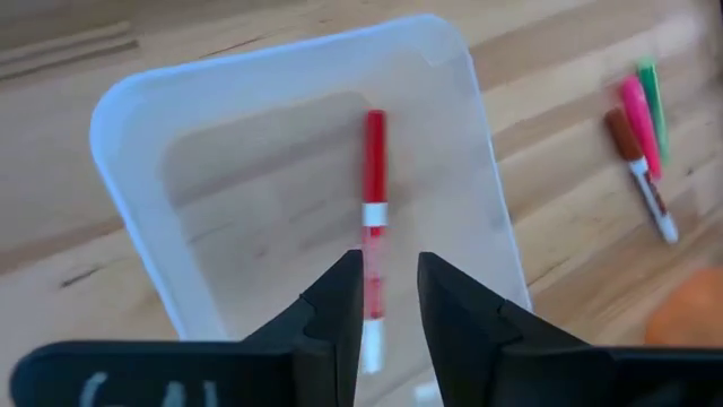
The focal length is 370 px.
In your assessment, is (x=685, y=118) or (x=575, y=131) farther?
(x=685, y=118)

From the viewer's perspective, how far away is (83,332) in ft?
0.465

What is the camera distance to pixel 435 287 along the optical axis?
0.088 metres

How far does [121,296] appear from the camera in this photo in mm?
146

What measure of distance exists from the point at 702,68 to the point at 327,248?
0.339m

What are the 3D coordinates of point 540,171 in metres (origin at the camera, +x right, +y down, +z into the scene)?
(0.112, -0.023, 0.232)

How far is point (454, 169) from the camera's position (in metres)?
0.205

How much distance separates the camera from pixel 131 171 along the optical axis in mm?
144

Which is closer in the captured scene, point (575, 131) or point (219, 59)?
point (219, 59)

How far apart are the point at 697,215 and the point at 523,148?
208 millimetres

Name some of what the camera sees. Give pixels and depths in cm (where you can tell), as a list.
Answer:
- red marker (374, 215): 18.3 cm
- clear bin (147, 124)

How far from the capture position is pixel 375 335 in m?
0.191

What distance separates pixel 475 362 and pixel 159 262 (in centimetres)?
13.4

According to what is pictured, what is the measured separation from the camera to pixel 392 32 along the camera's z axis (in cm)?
18.3

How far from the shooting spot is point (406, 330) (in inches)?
7.87

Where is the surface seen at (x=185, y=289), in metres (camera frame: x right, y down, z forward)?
(-0.076, 0.035, 0.155)

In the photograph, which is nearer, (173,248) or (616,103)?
(173,248)

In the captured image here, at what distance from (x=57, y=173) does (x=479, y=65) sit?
0.671 feet
